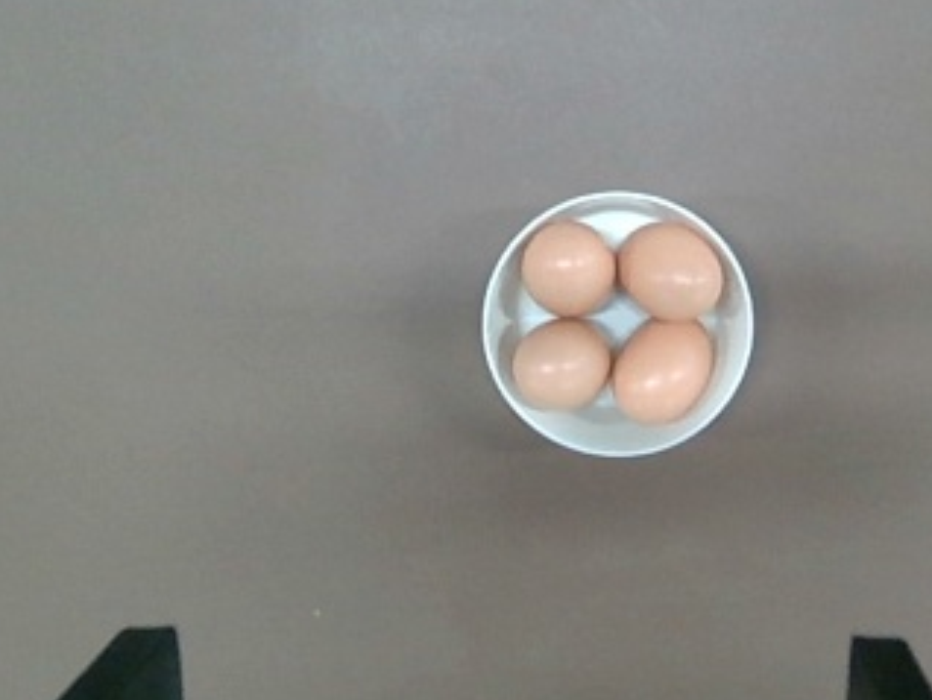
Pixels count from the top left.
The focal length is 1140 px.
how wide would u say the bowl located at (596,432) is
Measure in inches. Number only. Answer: 4.8
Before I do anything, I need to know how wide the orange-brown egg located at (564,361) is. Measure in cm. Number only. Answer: 4.3
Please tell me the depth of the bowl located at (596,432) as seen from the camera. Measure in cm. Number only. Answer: 51.6
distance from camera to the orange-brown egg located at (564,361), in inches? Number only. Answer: 19.8
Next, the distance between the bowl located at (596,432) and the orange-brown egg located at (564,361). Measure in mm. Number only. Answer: 39
